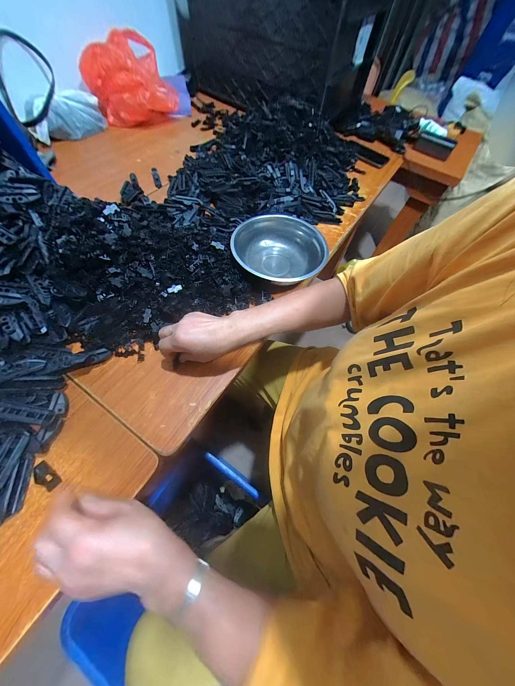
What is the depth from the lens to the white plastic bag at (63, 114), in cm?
69.3
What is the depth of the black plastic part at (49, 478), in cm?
31.0
